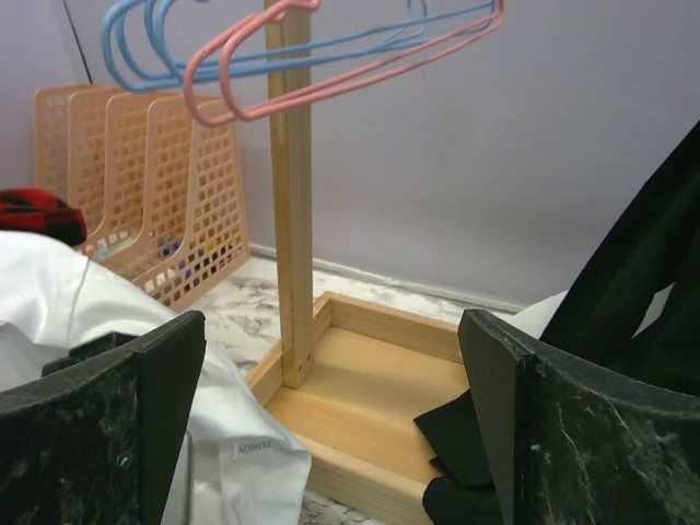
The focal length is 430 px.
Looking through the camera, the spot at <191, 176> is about 59.6 centimetres away.
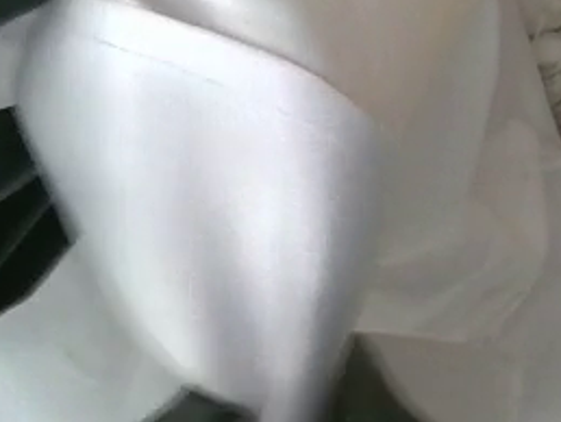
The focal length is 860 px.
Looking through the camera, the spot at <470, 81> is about 18.0 centimetres away.
